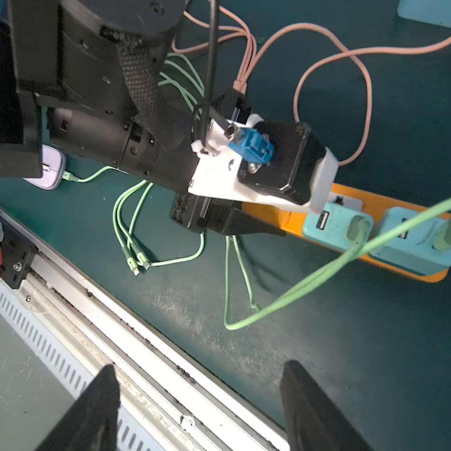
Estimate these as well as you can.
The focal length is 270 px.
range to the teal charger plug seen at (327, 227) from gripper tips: 15 centimetres.
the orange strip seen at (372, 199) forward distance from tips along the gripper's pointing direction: 14 centimetres.
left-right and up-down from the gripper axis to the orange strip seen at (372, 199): Right: 14 centimetres / up: 1 centimetre.
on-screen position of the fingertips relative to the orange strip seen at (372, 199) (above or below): Below.
